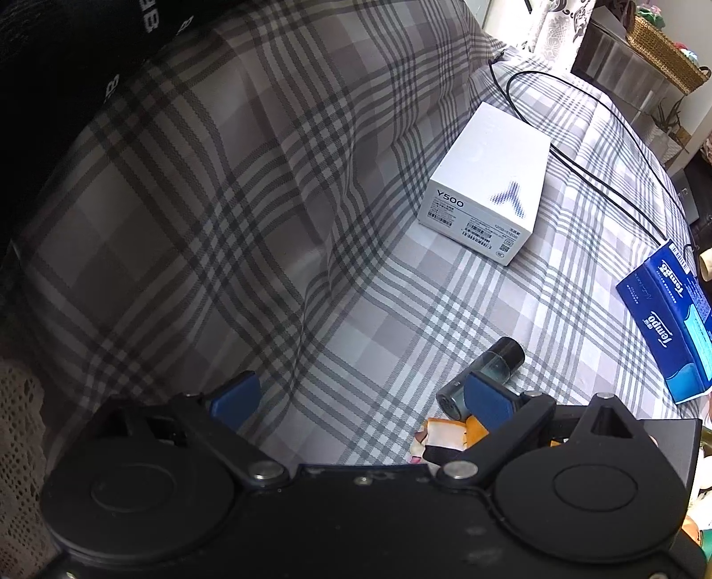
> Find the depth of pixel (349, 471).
6.2 centimetres
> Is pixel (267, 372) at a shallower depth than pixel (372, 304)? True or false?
true
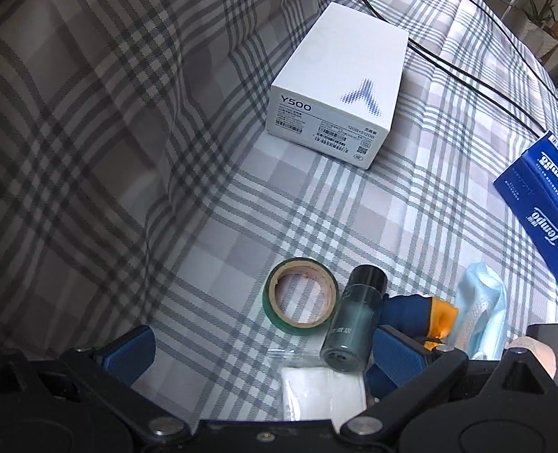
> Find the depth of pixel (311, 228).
24.4 centimetres
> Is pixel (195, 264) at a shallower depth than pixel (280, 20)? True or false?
true
